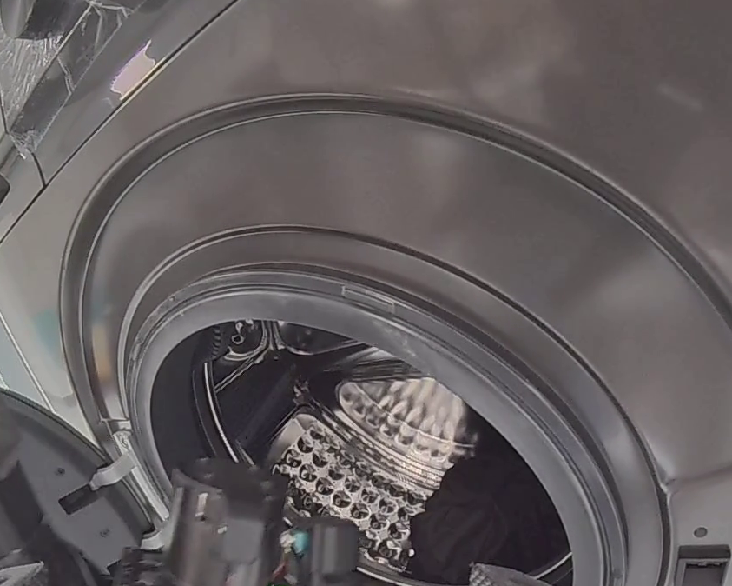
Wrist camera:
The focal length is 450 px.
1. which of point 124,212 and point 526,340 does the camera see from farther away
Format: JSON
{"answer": "point 124,212"}
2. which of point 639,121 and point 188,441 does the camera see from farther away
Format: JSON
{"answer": "point 188,441"}
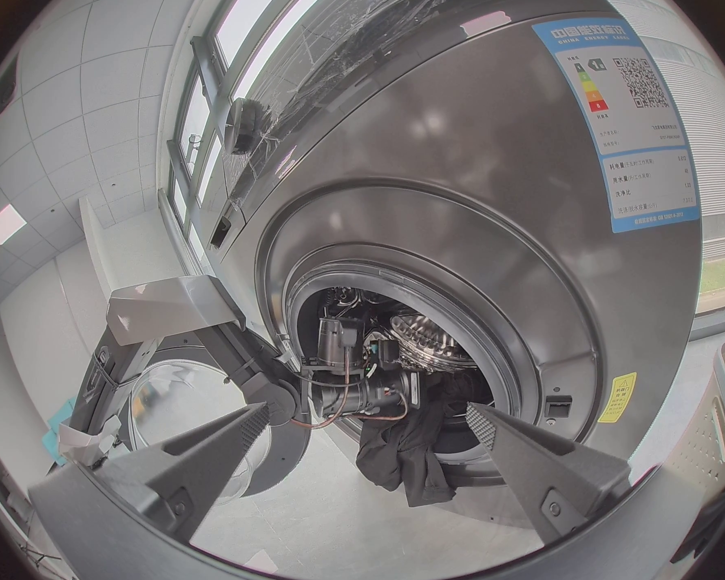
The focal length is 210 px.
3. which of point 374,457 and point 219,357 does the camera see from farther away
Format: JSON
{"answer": "point 374,457"}
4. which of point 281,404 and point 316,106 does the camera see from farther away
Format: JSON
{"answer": "point 281,404"}
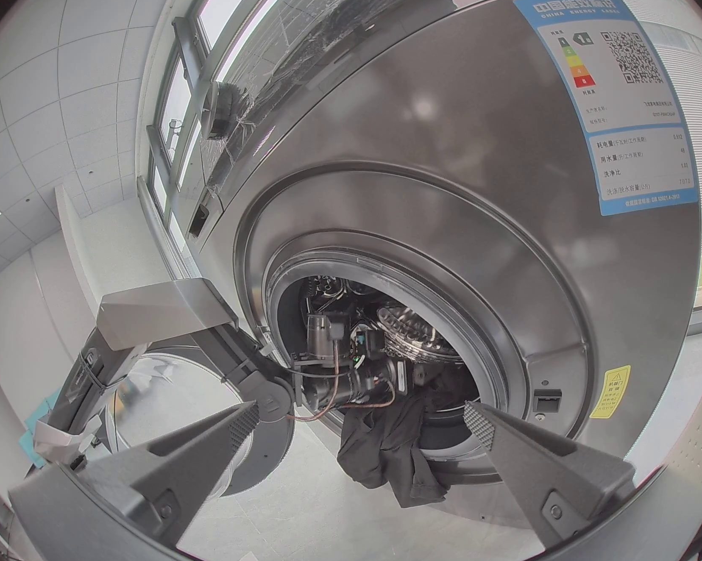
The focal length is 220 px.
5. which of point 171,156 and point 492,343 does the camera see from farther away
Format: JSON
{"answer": "point 171,156"}
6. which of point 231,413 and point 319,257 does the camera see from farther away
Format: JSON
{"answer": "point 319,257"}
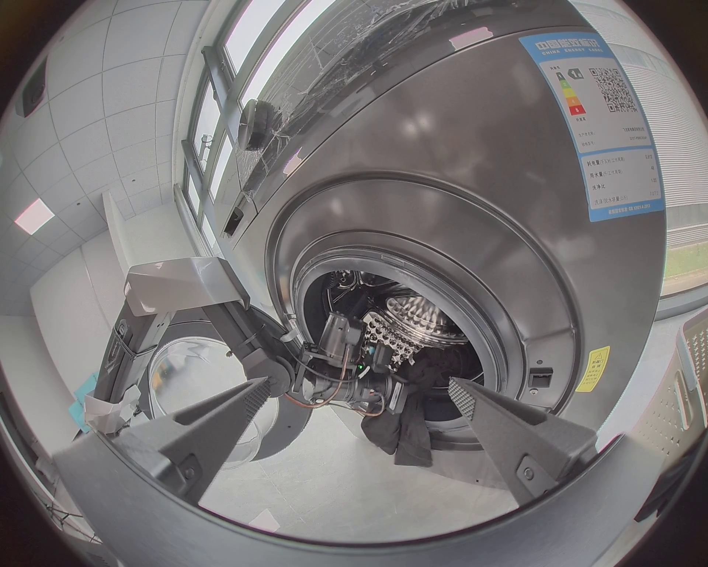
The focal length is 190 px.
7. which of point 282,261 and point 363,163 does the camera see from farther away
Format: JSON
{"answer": "point 282,261"}
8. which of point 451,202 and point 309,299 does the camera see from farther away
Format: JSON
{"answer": "point 309,299"}
